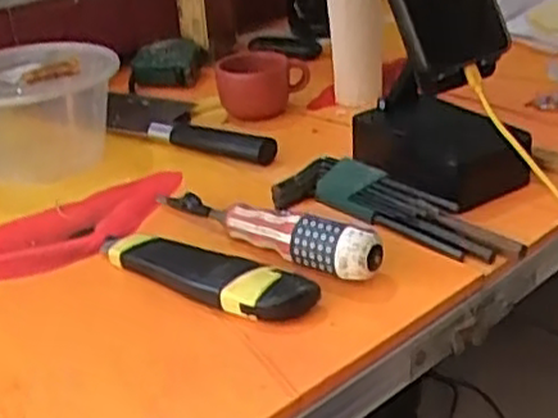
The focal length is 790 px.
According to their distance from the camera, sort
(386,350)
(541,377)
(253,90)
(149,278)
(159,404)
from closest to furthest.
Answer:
(159,404)
(386,350)
(149,278)
(253,90)
(541,377)

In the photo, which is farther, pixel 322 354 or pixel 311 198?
pixel 311 198

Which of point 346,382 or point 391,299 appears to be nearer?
point 346,382

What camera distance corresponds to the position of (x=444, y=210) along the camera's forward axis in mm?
508

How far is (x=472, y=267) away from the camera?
0.47 metres

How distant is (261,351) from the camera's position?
0.42 meters

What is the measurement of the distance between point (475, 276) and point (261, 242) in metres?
0.13

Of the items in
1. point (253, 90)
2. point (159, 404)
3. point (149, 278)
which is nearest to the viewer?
point (159, 404)

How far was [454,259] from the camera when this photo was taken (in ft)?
1.58

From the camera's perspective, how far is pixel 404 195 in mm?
528

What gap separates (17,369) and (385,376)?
0.20m

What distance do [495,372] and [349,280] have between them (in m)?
0.65

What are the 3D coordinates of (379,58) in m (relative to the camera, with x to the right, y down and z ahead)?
(0.097, -0.145, 0.760)

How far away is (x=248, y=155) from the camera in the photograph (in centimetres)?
62.1

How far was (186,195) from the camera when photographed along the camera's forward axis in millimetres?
544

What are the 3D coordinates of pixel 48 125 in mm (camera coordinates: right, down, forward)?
(-188, -68, 638)

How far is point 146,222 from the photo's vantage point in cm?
55.7

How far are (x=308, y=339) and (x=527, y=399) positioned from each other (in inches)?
28.26

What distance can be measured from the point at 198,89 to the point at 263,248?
33.7cm

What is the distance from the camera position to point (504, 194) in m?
0.54

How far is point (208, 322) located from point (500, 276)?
17.8cm

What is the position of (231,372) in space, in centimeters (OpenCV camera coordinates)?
(-2.4, 8.3, 40.1)

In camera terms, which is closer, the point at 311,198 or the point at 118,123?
the point at 311,198
